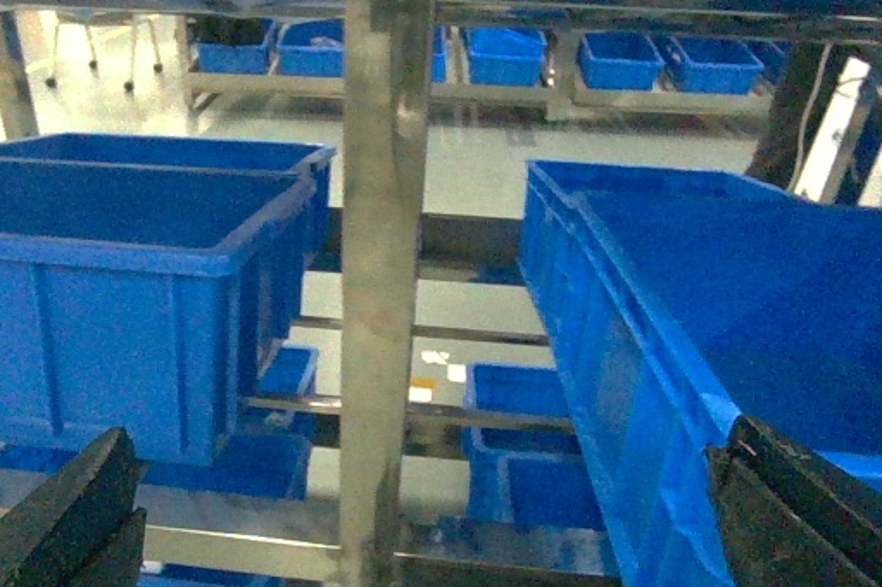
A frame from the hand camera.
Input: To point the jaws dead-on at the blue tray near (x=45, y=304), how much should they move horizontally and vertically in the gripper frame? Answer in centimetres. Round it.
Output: left by 23 and down by 18
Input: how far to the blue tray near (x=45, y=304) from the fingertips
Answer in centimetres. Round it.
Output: 45
